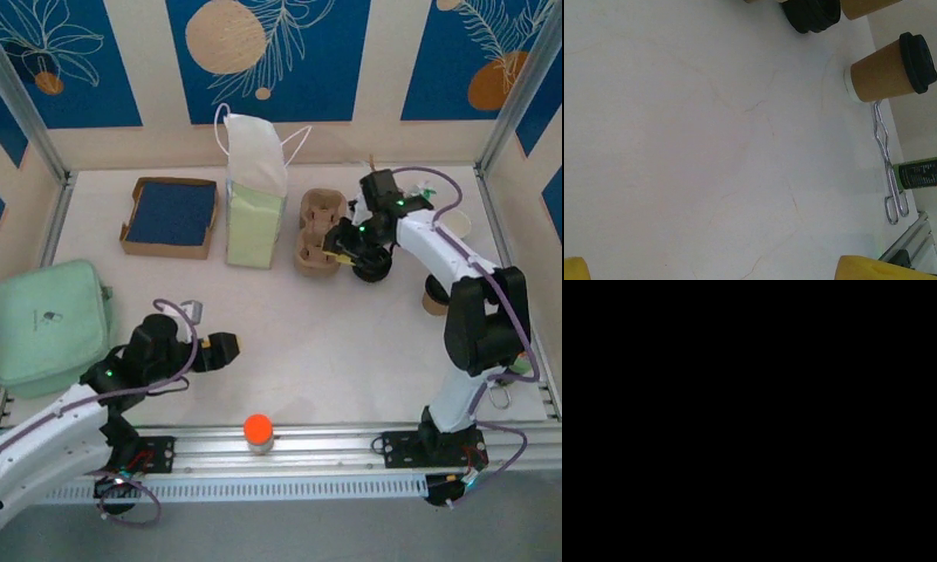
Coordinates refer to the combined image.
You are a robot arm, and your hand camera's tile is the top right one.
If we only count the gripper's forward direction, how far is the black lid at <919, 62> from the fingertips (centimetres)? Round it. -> 34 cm
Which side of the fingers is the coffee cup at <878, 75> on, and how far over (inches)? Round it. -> 10 in right
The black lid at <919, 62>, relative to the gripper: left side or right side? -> Right
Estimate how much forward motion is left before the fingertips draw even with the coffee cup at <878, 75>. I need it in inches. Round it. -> 15 in
